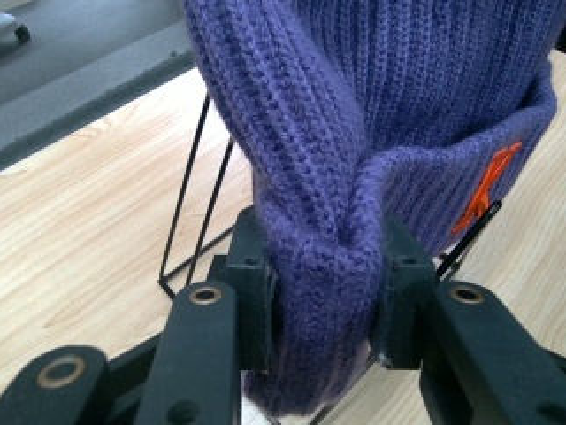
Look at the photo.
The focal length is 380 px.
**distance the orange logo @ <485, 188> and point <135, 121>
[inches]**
15.1 inches

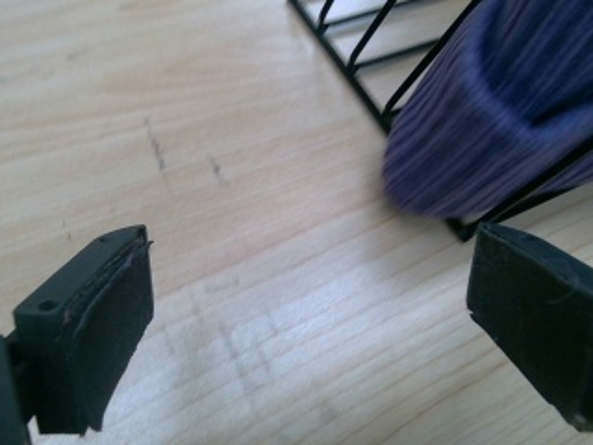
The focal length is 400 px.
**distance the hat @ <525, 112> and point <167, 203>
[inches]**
4.9 inches

